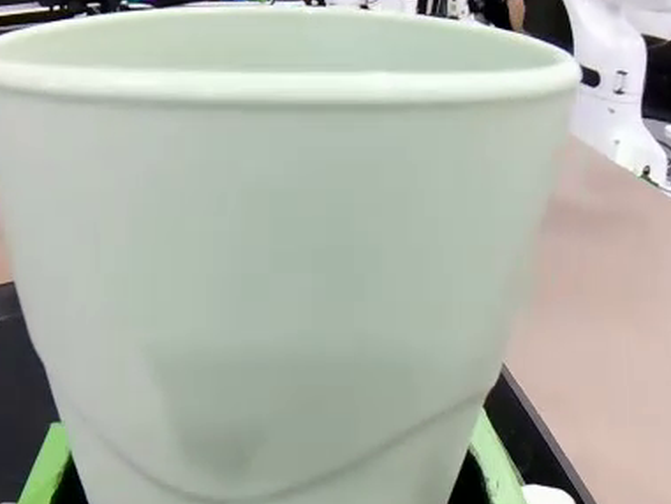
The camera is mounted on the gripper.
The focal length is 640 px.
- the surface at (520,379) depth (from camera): 27.9 centimetres
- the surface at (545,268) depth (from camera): 38.3 centimetres
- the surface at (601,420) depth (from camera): 25.5 centimetres
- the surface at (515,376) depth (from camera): 28.2 centimetres
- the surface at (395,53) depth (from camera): 11.4 centimetres
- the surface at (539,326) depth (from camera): 32.1 centimetres
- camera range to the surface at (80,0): 344.4 centimetres
